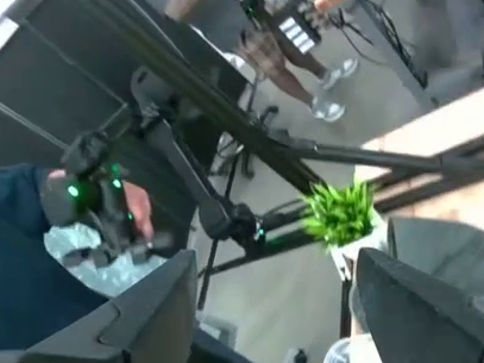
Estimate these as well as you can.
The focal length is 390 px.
Teleop here, how wide is the plant at pixel 338,223 so I can set the jaws? Answer in cm. Tell me briefly. -> From the image, the width of the plant at pixel 338,223 is estimated at 10.4 centimeters.
